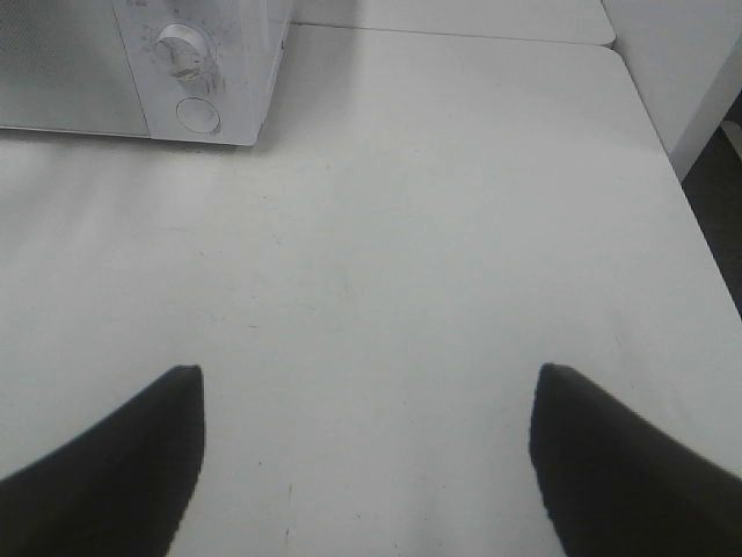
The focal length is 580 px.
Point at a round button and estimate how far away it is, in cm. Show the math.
Pixel: (197, 113)
Edge pixels: (177, 115), (218, 115)
Apparent span = 218 - 177 = 41 px
Real span ≈ 3.4 cm
Distance = focal length * real span / apparent span = 580 * 3.4 / 41 = 48.1 cm
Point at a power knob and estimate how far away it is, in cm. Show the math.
Pixel: (181, 46)
Edge pixels: (183, 26), (183, 79)
Apparent span = 79 - 26 = 53 px
Real span ≈ 3.8 cm
Distance = focal length * real span / apparent span = 580 * 3.8 / 53 = 41.6 cm
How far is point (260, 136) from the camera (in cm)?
55.1
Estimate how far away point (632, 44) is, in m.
0.661
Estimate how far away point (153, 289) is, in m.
0.430
